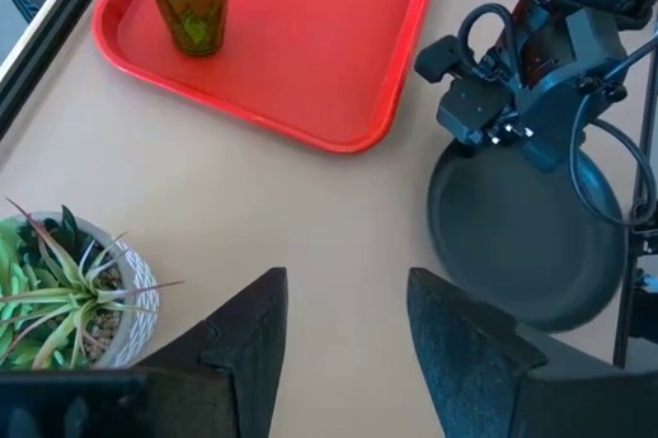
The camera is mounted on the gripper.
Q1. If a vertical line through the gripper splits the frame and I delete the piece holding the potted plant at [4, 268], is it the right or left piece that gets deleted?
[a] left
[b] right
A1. a

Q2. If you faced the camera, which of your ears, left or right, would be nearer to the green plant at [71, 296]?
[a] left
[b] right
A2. b

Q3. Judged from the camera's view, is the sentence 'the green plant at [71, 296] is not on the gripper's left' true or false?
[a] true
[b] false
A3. b

